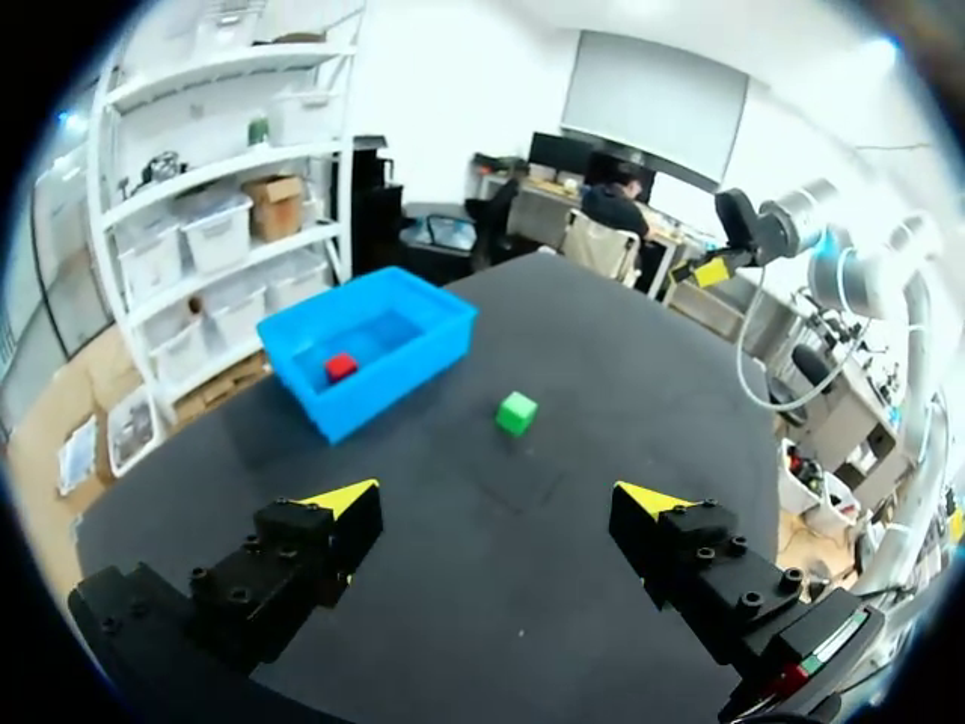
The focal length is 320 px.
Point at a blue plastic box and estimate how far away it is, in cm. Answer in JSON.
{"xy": [403, 328], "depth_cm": 45.1}
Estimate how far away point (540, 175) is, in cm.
283.3
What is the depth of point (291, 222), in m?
1.043
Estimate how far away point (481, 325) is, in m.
0.497
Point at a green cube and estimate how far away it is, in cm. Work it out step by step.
Location: (517, 411)
Opposite edges: (506, 430), (525, 397)
Size in the image = √((525 − 506)² + (430 − 397)²) = 38 px
True size ≈ 4.1 cm
Distance = focal length × true size ÷ size in the image = 320 × 4.1 ÷ 38 = 34.5 cm
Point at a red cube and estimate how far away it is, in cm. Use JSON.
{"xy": [340, 365], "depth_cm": 32.9}
